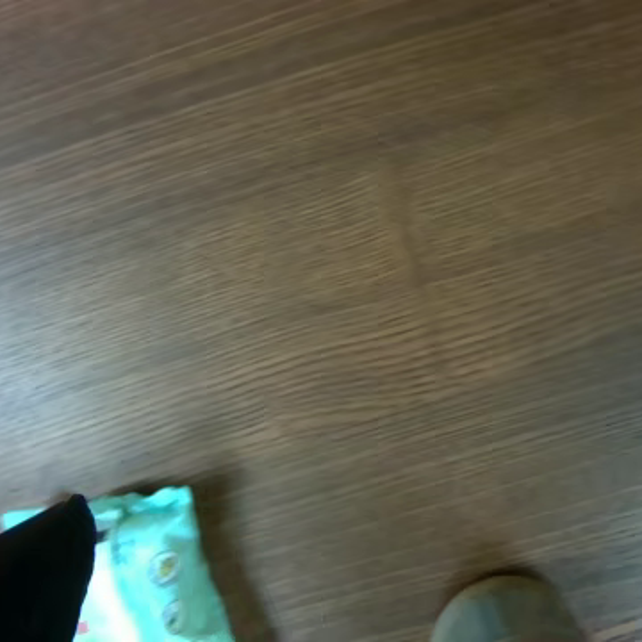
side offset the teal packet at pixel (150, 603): left by 84 mm
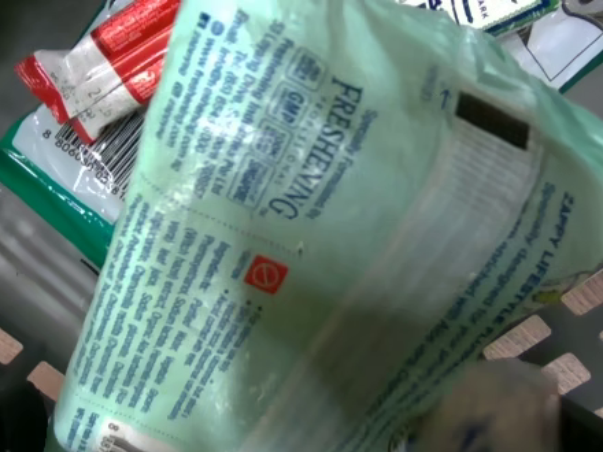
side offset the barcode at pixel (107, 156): left by 65 mm
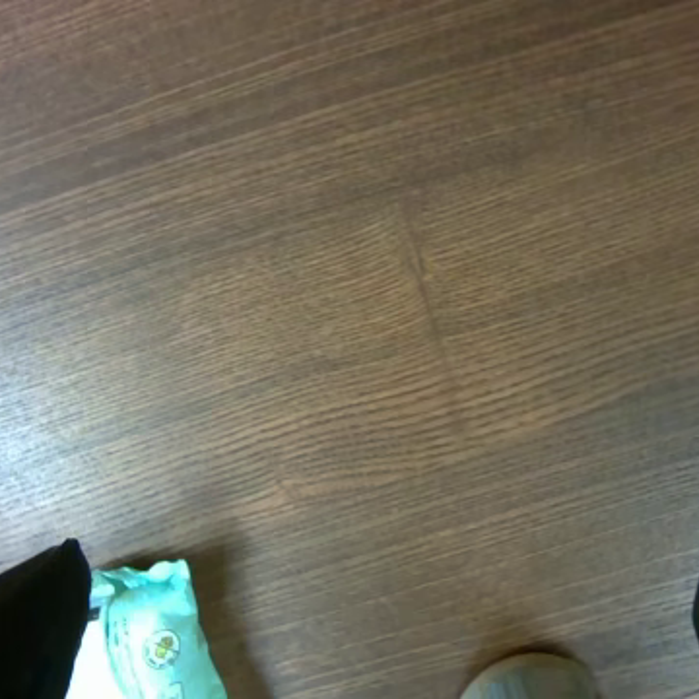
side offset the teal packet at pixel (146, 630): left by 85 mm
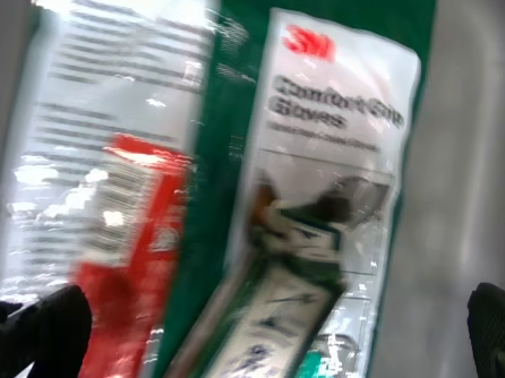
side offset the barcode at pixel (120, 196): left by 51 mm
